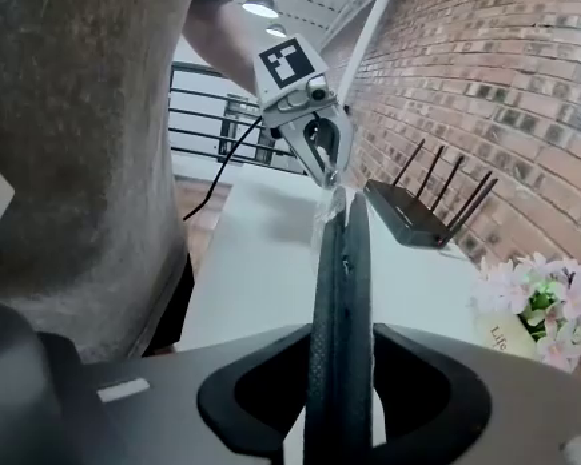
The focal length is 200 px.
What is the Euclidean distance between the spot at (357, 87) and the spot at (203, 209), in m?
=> 1.629m
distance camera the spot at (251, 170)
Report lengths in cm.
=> 50.8cm
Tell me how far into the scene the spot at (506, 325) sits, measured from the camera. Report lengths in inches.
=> 6.8in
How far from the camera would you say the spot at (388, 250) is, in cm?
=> 36.6cm
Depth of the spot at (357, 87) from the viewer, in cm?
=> 143.8cm
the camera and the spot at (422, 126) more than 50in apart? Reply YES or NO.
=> NO
